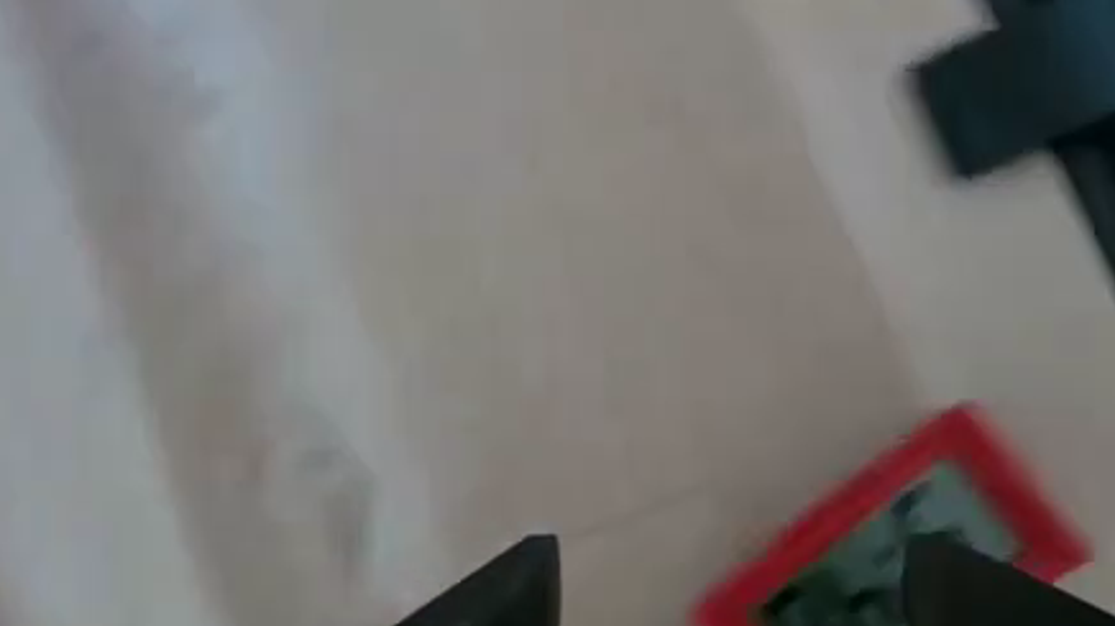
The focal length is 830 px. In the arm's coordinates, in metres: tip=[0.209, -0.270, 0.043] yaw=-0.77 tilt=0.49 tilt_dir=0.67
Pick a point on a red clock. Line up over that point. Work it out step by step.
Red clock: at (801, 622)
Spot straight below the gripper: (690, 552)
Gap right in the picture: about 0.017 m
Gap up in the picture: about -0.012 m
Picture right, in the arm's axes = (cos(yaw), sin(yaw)) = (cos(-0.77), sin(-0.77)) = (0.718, -0.696)
Picture up, in the arm's axes = (-sin(yaw), cos(yaw)) = (0.696, 0.718)
Move = gap right * picture right + gap up * picture up = 0.017 * (0.718, -0.696) + (-0.012) * (0.696, 0.718) = (0.004, -0.020) m
Goal = tip + move = (0.209, -0.270) + (0.004, -0.020) = (0.213, -0.290) m
Distance to move = sqrt(0.004^2 + (-0.020)^2) = 0.02040 m
Already lined up (within 0.02 m)? 0.02040 >= 0.02, so no
